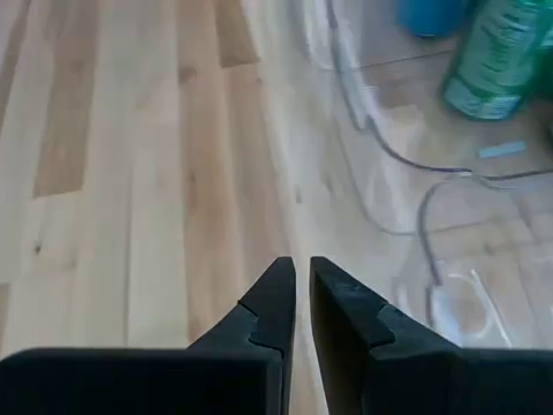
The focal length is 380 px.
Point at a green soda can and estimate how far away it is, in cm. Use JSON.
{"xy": [521, 28], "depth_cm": 22.9}
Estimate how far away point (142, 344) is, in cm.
25.8
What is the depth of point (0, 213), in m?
0.32
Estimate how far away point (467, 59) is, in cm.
27.5
